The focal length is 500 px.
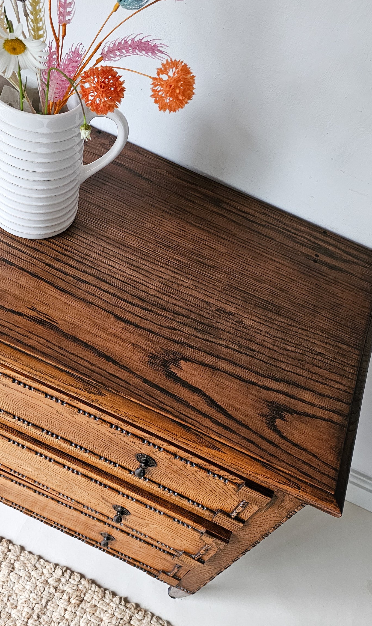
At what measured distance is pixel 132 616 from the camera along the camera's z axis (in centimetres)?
113

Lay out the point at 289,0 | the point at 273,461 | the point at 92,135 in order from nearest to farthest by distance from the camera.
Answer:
the point at 273,461, the point at 289,0, the point at 92,135

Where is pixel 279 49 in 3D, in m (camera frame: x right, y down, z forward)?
(0.14, -0.41, 0.77)

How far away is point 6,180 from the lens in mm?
644

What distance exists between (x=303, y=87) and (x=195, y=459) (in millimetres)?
593

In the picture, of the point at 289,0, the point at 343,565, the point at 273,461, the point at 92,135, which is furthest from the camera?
the point at 343,565

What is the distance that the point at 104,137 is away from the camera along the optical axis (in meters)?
0.92

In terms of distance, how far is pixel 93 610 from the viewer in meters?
1.12

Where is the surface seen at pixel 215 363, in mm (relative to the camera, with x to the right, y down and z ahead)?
(39, 66, 658)

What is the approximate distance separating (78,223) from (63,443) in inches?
13.4

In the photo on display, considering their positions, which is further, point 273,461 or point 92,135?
point 92,135

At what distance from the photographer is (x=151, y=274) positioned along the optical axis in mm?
740

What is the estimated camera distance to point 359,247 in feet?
2.99

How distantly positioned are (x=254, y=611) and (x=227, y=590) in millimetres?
77

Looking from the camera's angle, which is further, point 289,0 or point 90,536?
point 90,536

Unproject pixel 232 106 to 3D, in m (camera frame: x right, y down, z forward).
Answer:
(0.08, -0.35, 0.85)

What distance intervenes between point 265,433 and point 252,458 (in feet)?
0.12

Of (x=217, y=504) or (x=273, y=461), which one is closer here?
(x=273, y=461)

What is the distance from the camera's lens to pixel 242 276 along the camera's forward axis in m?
0.78

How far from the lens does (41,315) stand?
646mm

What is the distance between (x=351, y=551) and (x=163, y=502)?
32.3 inches

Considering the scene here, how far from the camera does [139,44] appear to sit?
1.84ft

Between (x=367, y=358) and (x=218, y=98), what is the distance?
1.62 ft
